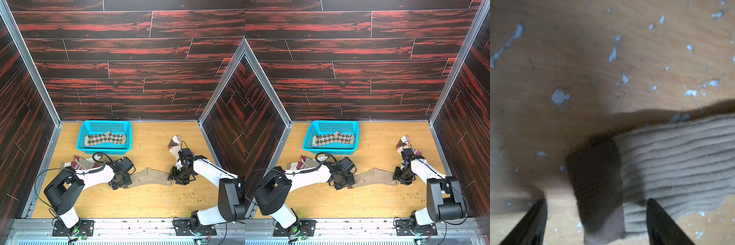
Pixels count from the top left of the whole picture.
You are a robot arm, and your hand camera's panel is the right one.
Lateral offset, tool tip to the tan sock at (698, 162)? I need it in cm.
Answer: right by 8.0 centimetres
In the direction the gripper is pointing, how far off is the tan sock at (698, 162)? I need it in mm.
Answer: approximately 24 millimetres
